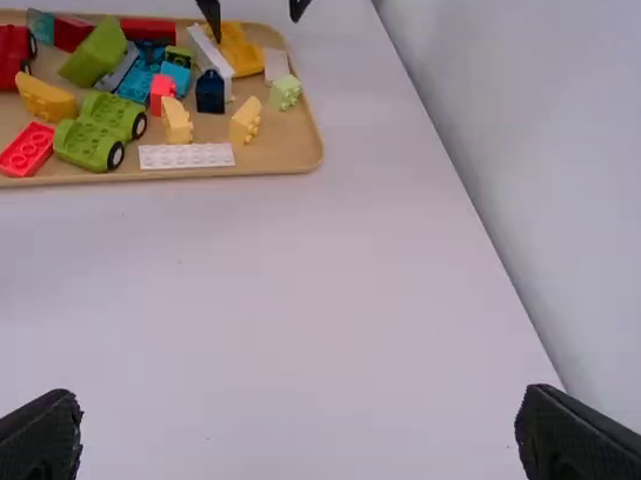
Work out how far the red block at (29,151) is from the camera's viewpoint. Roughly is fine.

0.43m

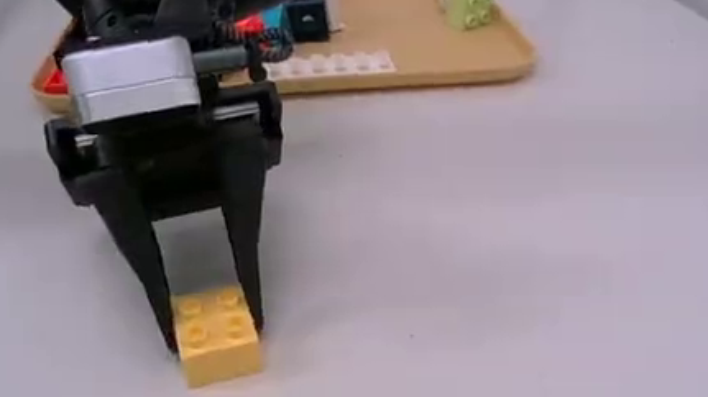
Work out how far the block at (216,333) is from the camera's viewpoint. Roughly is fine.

0.26m

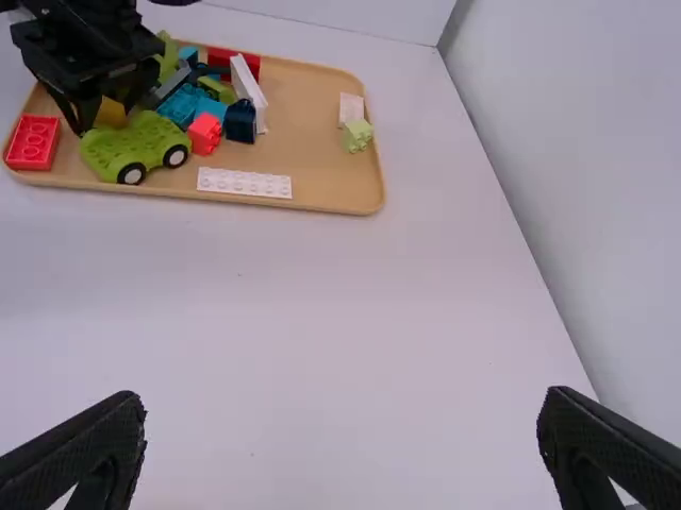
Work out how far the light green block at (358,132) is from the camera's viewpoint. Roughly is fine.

0.50m

